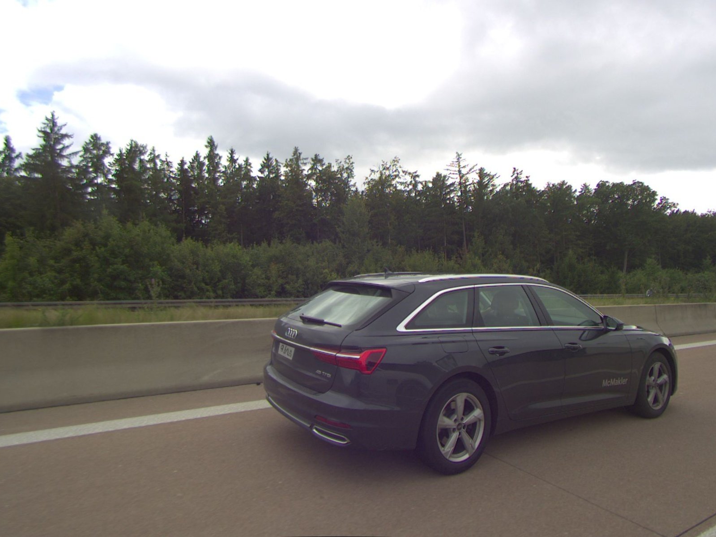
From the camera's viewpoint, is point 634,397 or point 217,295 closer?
point 634,397

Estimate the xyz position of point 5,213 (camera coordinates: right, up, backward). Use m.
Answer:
(-57.63, 8.56, -69.64)

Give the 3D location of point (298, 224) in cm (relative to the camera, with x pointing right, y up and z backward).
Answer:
(-1046, 740, -7643)

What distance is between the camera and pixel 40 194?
63345mm

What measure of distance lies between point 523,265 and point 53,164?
3063 inches

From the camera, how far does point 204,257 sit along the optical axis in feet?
133

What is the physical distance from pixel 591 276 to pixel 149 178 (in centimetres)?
7674

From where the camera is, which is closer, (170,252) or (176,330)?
(176,330)

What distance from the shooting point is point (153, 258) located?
38870 millimetres

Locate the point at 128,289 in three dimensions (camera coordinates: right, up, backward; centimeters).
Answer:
(-1958, -170, -3677)

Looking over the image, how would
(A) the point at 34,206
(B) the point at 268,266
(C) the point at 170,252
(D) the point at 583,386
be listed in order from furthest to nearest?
1. (A) the point at 34,206
2. (B) the point at 268,266
3. (C) the point at 170,252
4. (D) the point at 583,386

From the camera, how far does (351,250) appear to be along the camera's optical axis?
53.2 meters

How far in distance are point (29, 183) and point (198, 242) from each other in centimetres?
4419

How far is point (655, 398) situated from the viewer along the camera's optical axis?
552 cm

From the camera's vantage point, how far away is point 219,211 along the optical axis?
7441cm

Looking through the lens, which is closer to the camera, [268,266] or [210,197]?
[268,266]

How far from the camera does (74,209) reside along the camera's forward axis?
65.0 metres

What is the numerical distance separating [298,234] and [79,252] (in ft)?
138

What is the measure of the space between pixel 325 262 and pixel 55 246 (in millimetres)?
24725

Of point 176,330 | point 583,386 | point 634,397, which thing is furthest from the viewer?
point 583,386

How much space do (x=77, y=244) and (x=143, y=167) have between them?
4458cm

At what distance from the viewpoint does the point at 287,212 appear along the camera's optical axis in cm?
7478

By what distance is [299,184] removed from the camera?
75397 mm
